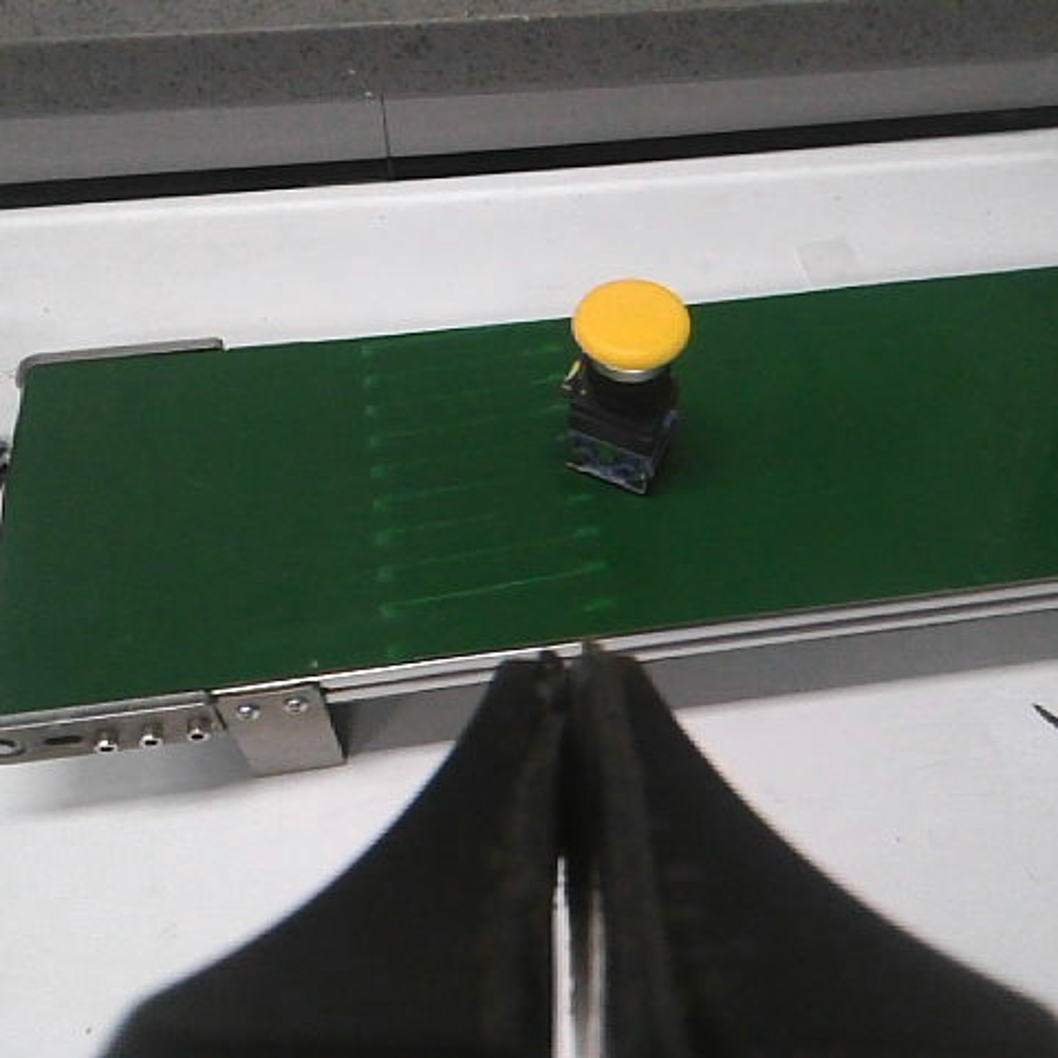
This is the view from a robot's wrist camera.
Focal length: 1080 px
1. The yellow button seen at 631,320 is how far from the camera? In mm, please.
About 349 millimeters
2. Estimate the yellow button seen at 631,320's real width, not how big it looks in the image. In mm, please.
About 37 millimeters
